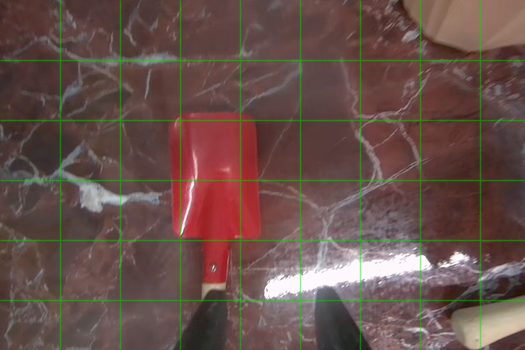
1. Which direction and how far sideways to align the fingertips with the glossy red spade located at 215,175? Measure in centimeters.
Something like 4.0 centimeters to the left.
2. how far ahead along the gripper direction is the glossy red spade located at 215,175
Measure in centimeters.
Close to 11.7 centimeters.
